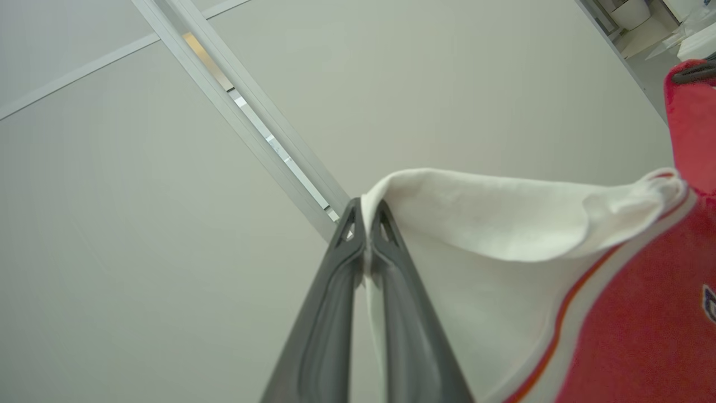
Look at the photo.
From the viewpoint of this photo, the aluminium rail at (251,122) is 18.8 in away.
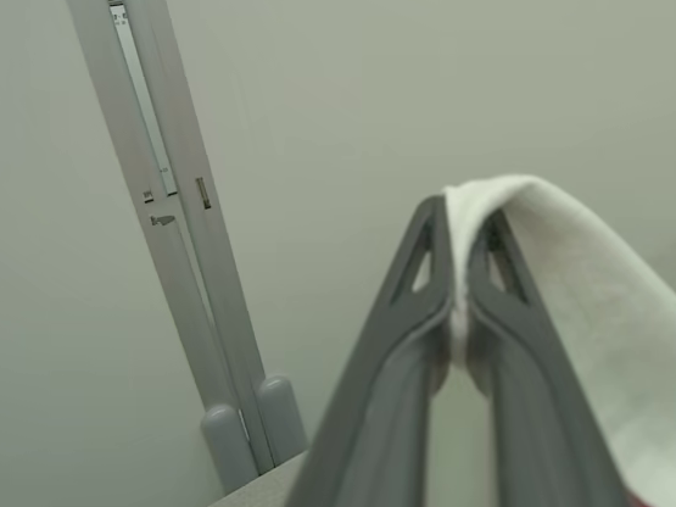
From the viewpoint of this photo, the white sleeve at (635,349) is 3.9 in away.
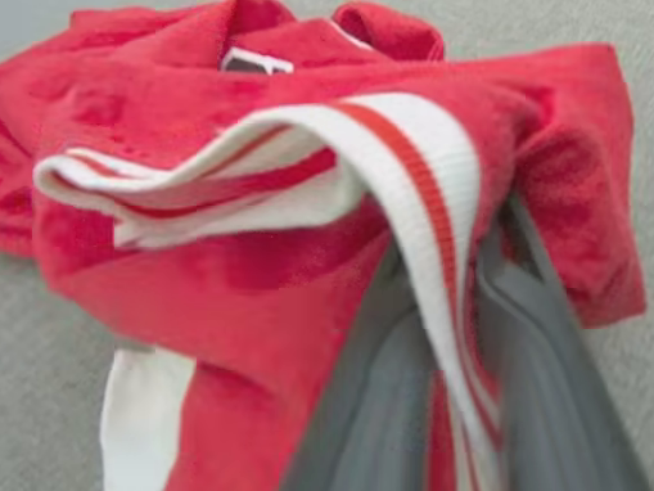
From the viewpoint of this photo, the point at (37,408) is 7.1 in away.
